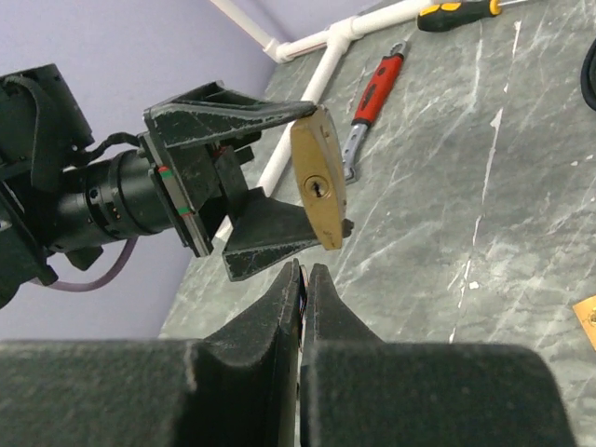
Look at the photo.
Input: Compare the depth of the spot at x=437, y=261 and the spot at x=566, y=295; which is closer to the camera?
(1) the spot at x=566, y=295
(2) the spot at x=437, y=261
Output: 1
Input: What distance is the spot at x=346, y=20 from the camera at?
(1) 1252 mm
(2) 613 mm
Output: 2
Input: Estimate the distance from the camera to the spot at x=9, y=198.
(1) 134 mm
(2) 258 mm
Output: 2
